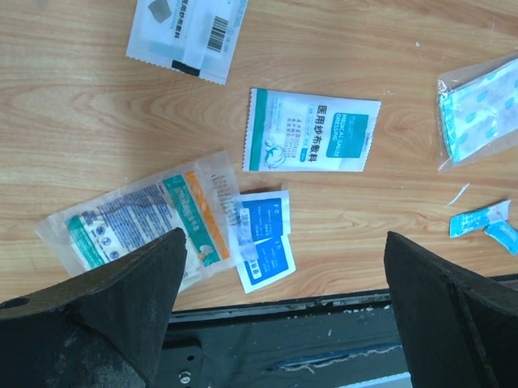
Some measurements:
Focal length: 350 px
What's the actual width across the white packet at (309, 131)?
approx. 5.8 cm

